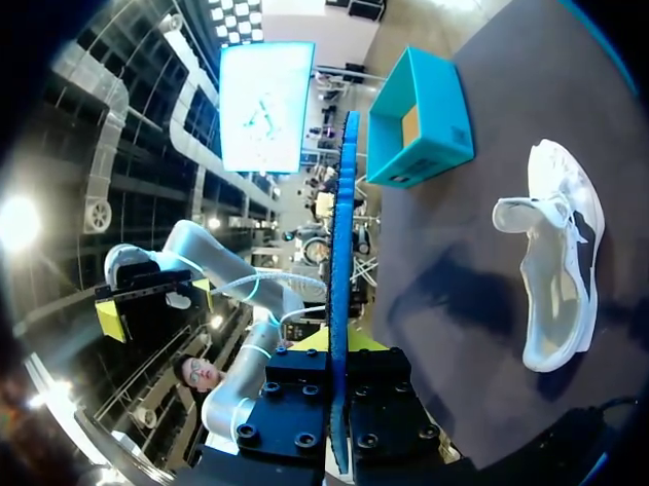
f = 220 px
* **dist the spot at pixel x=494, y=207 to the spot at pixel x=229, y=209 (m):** 6.80
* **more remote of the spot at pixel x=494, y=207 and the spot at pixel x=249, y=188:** spot at pixel x=249, y=188
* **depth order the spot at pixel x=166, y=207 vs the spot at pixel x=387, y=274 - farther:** spot at pixel x=166, y=207
